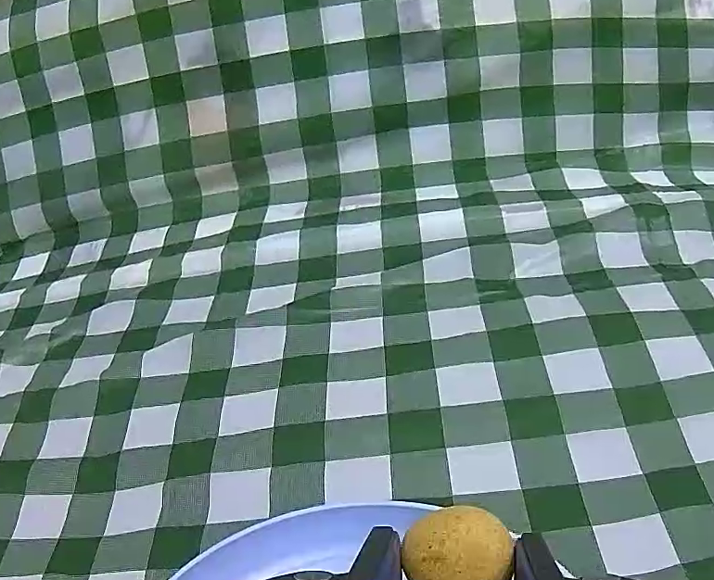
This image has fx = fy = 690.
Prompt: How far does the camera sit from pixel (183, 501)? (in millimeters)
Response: 338 millimeters

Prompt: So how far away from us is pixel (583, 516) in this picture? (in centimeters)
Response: 29.2 centimeters

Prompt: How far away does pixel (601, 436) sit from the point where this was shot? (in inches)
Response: 13.0 inches

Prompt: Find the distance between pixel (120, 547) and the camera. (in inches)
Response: 12.6 inches

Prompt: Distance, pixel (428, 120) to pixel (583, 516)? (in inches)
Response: 14.7 inches

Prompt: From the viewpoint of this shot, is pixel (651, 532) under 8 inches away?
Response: No

